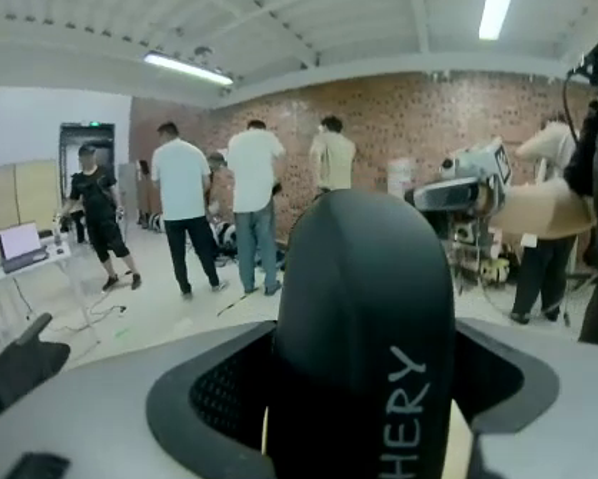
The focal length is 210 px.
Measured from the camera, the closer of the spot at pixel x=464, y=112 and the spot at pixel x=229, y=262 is the spot at pixel x=464, y=112.
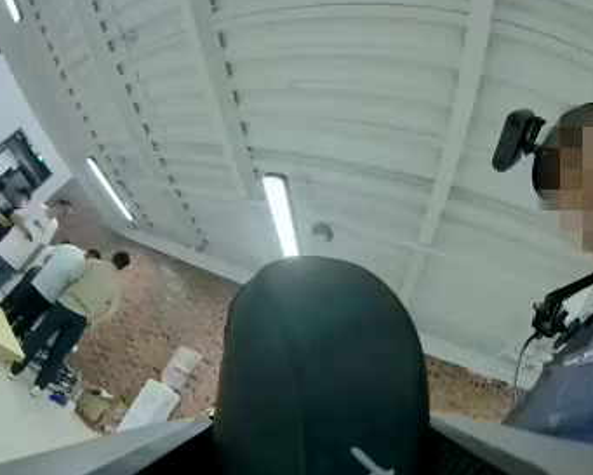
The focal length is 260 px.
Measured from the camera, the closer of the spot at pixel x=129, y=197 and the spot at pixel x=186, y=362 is the spot at pixel x=186, y=362.
